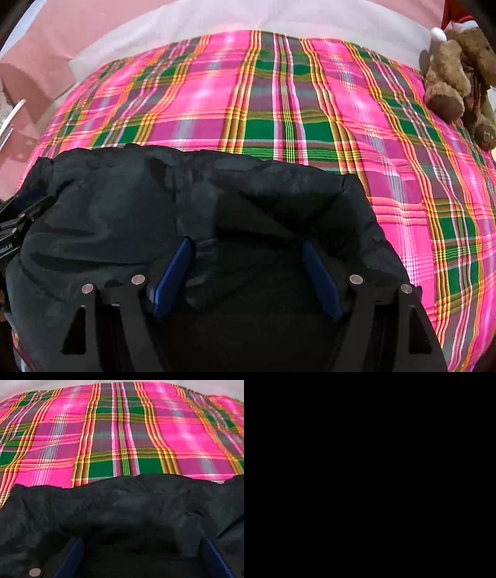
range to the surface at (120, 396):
43.6 centimetres
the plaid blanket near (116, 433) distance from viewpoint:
31.9 centimetres
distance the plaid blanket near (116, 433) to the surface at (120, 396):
18.8 centimetres
